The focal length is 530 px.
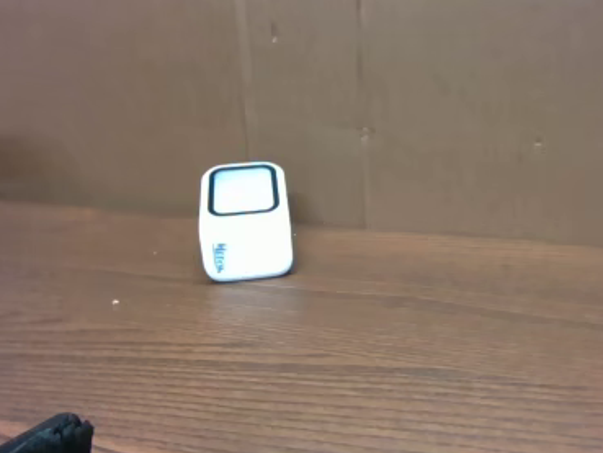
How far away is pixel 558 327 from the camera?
423 millimetres

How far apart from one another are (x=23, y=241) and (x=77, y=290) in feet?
0.592

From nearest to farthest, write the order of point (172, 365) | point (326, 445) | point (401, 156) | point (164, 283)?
point (326, 445) → point (172, 365) → point (164, 283) → point (401, 156)

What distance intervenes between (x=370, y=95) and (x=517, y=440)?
39.8cm

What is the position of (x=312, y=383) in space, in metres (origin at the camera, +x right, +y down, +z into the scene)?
(0.010, 0.117, 0.391)

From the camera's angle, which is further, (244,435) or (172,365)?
(172,365)

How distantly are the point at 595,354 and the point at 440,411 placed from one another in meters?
0.144

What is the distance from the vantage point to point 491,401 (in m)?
0.352

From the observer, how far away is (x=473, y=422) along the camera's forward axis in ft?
1.103

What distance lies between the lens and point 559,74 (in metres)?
0.512

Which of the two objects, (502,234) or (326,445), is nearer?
(326,445)

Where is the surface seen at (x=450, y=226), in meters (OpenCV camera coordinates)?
(0.177, 0.000, 0.613)

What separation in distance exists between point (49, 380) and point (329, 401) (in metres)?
0.217

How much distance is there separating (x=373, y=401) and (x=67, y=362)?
0.820ft

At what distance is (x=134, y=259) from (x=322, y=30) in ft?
1.070

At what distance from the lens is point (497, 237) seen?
0.597 meters

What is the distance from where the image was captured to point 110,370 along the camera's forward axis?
1.416 feet

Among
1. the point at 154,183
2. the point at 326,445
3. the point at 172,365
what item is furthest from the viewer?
the point at 154,183

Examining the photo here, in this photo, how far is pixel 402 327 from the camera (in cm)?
44.6

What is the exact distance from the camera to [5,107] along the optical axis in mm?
793

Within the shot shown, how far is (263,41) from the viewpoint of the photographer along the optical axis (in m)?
0.616

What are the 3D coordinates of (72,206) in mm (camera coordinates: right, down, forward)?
(-320, -27, 801)

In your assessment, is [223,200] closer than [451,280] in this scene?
No
